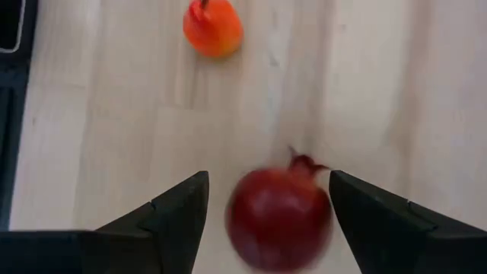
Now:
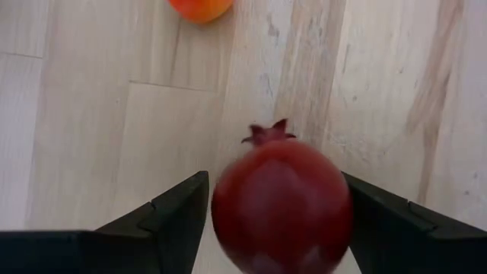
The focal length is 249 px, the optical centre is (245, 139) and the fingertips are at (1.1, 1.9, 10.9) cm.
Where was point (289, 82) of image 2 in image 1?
[287, 103]
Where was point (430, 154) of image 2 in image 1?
[406, 157]
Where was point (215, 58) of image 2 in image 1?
[227, 86]
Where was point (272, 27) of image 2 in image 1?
[273, 59]
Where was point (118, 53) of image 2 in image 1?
[148, 82]
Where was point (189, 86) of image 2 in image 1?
[206, 108]
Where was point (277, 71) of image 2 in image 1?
[277, 95]
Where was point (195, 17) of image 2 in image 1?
[210, 53]
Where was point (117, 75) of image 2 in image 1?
[147, 100]
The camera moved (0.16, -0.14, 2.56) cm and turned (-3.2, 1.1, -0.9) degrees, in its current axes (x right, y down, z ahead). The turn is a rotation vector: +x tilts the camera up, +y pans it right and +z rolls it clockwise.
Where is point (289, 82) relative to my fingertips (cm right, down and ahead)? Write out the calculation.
Same point in image 1: (287, 103)
Lens distortion: small
With the camera's turn undone = (287, 103) rotated by (3.2, -1.1, 0.9) degrees = (283, 89)
Parallax in y = 89 - 82 = 7 px, too small to triangulate
Estimated depth ~ 11.4 cm
Right of the camera = (x - centre x) * depth / focal length = (289 - 245) * 11.4 / 249 = 2.0 cm
Down from the camera = (y - centre y) * depth / focal length = (82 - 139) * 11.4 / 249 = -2.6 cm
From the fingertips = (right, down, depth) - fingertips = (2.0, -2.6, 11.4) - (1.1, 1.9, 10.9) = (0.9, -4.5, 0.5) cm
Between the fingers? no
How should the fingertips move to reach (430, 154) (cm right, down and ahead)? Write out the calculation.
Same point in image 1: (406, 157)
Lens distortion: small
With the camera's turn undone = (406, 157) rotated by (3.2, -1.1, 0.9) degrees = (399, 145)
Parallax in x = 399 - 430 = -31 px
Pixels from centre = 399 - 245 = 154 px
Depth = (focal length * move right - pixels from centre * move ahead) / parallax = (249 * 0.16 - 154 * 2.56) / (-31) = (39.84 - 394.24) / (-31) = -354.4 / (-31) = 11.4 cm
Right of the camera = (x - centre x) * depth / focal length = (430 - 245) * 11.4 / 249 = 8.5 cm
Down from the camera = (y - centre y) * depth / focal length = (154 - 139) * 11.4 / 249 = 0.7 cm
From the fingertips = (right, down, depth) - fingertips = (8.5, 0.7, 11.4) - (1.1, 1.9, 10.9) = (7.4, -1.2, 0.5) cm
Between the fingers? no
